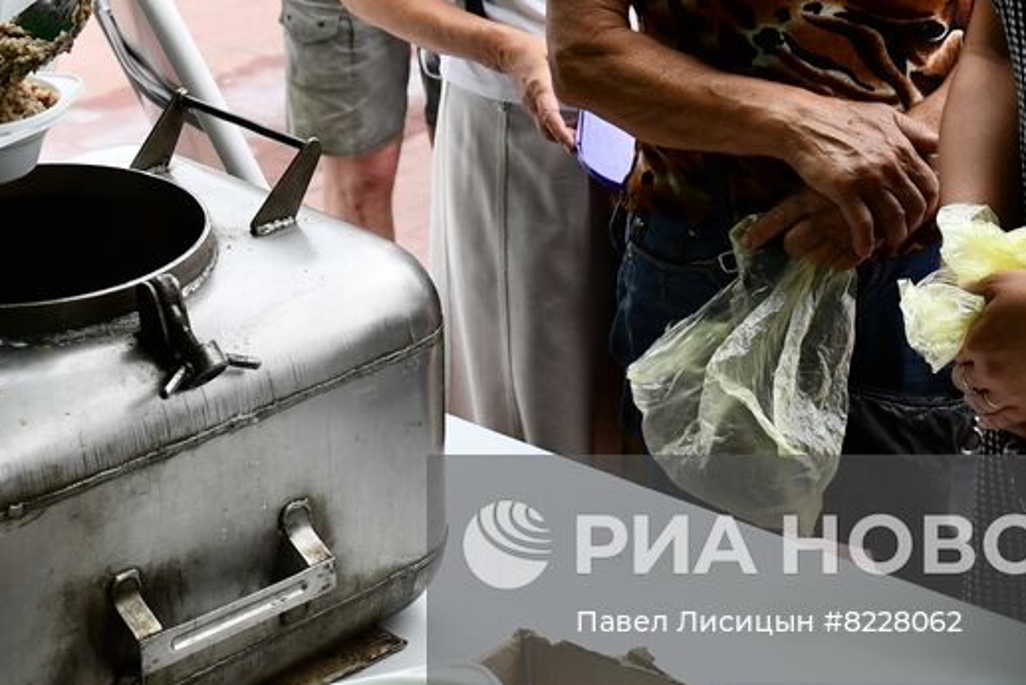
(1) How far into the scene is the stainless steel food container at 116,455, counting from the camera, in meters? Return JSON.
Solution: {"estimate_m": 1.439}
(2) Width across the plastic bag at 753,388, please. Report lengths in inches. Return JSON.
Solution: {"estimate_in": 7.5}
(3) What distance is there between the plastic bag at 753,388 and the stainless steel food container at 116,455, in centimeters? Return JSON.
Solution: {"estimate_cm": 61.1}
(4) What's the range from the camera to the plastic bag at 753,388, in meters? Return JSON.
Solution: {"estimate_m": 1.886}
